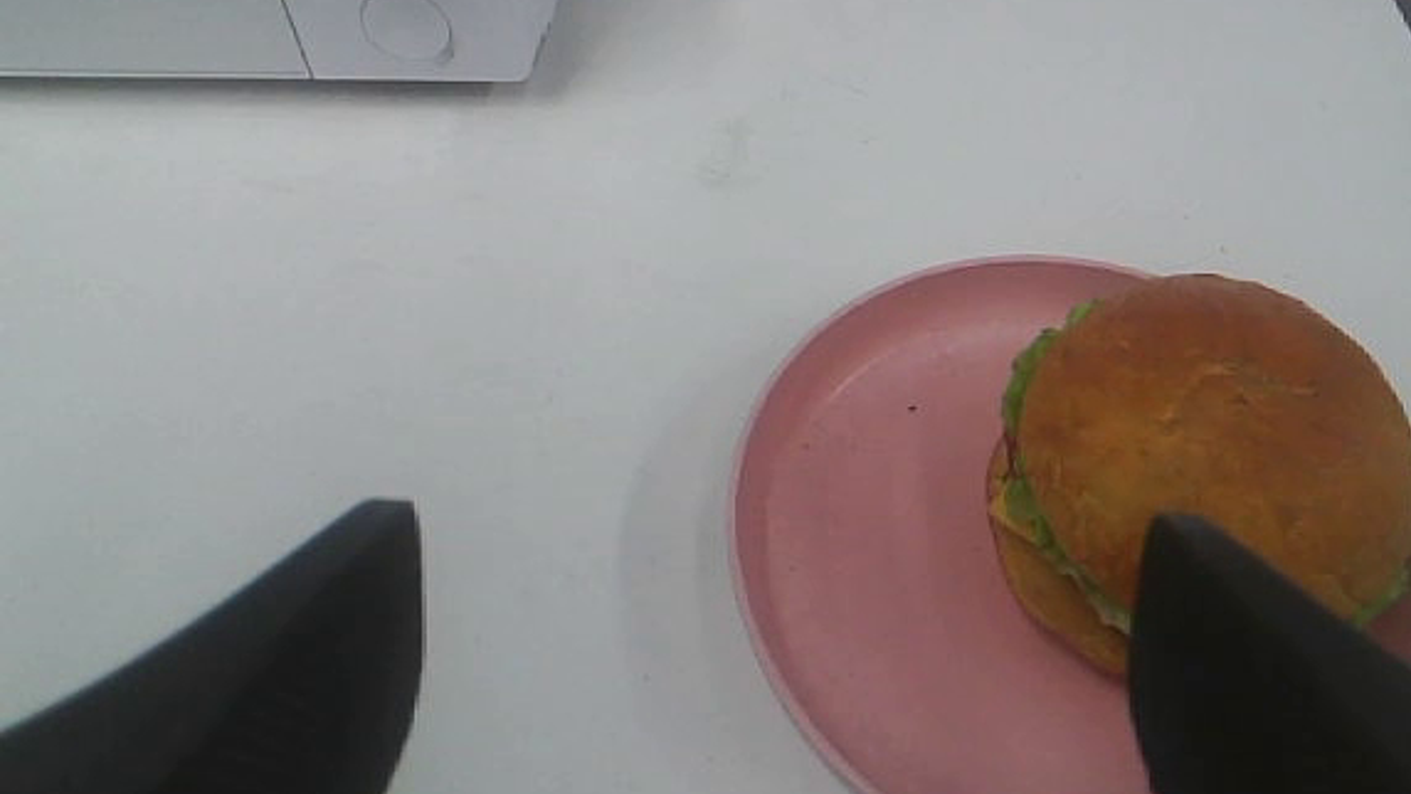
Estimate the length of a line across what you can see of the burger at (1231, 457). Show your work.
Real size ≈ 11.1 cm
Endpoints: (989, 509), (1406, 421)
Apparent size = √((1406 - 989)² + (509 - 421)²) = 426 px
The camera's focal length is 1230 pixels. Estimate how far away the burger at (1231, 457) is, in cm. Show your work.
Depth = focal length × real size / apparent size = 1230 × 11.1 / 426 = 32.0 cm
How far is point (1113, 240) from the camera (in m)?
0.48
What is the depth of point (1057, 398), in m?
0.33
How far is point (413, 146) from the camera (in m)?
0.52
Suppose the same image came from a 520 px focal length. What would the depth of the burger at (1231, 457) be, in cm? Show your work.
Depth = focal length × real size / apparent size = 520 × 11.1 / 426 = 13.5 cm
